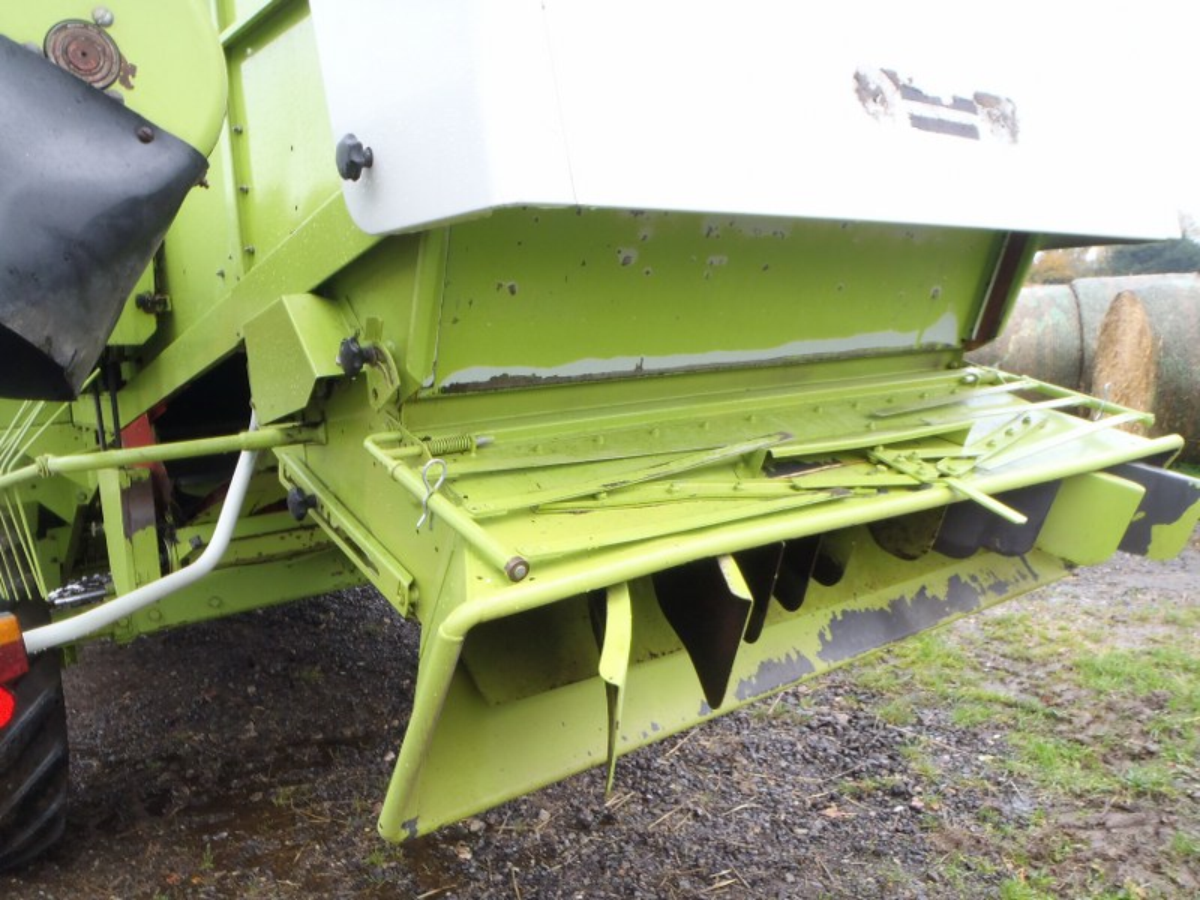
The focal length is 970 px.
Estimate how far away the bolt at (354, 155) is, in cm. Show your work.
Opposite edges: (353, 134), (353, 182)
Physical span ≈ 5.9 cm
Span in pixels = 182 − 134 = 48 px
Distance from the camera = focal length × physical span / span in pixels = 970 × 5.9 / 48 = 119.2 cm
